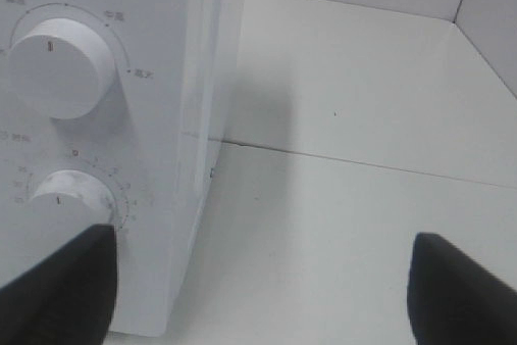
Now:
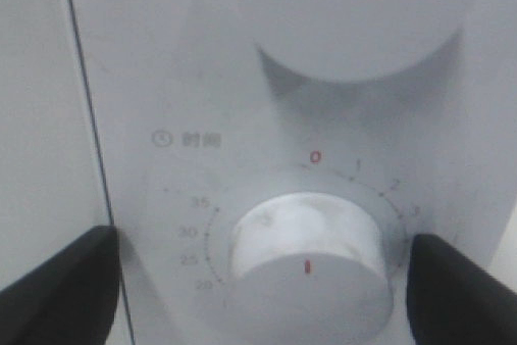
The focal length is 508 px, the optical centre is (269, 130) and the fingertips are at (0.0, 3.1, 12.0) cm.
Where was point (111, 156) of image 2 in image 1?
out of view
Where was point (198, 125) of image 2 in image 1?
[19, 131]
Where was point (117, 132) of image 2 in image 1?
out of view
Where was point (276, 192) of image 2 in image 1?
[59, 168]
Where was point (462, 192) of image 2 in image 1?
[148, 178]
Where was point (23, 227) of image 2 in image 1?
out of view
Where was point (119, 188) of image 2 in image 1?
out of view
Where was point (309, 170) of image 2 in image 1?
[73, 159]
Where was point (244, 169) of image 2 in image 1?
[42, 155]
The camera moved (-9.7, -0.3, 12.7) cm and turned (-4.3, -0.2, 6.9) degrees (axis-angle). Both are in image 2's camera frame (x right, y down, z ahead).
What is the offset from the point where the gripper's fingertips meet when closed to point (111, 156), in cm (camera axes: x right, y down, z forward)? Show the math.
Same point in image 1: out of view, so can't triangulate
Depth: about 10.7 cm
Right of the camera = (x - centre x) * depth / focal length = (111 - 269) * 10.7 / 508 = -3.3 cm
Down from the camera = (y - centre y) * depth / focal length = (156 - 130) * 10.7 / 508 = 0.5 cm
Offset = (right, down, depth) - fingertips = (-3.3, 0.5, 10.7) - (0.0, 3.1, 12.0) = (-3.3, -2.6, -1.3) cm
Is that point where the fingertips would close? no
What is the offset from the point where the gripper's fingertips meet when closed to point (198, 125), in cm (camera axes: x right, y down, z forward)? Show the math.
Same point in image 1: (19, 131)
Lens distortion: small
Corrected for the turn = (19, 131) rotated by (4.3, 0.2, -6.9) degrees = (21, 123)
Parallax in x = 21 - 198 = -177 px
Pixels from centre = 21 - 269 = -248 px
Depth = (focal length * move right - pixels from centre * move ahead) / parallax = (508 * (-9.7) - (-248) * 12.7) / (-177) = (-4927.6 - (-3149.6)) / (-177) = -1778 / (-177) = 10.0 cm
Right of the camera = (x - centre x) * depth / focal length = (198 - 269) * 10.0 / 508 = -1.4 cm
Down from the camera = (y - centre y) * depth / focal length = (125 - 130) * 10.0 / 508 = -0.1 cm
Offset = (right, down, depth) - fingertips = (-1.4, -0.1, 10.0) - (0.0, 3.1, 12.0) = (-1.4, -3.2, -2.0) cm
Is that point where the fingertips would close? no
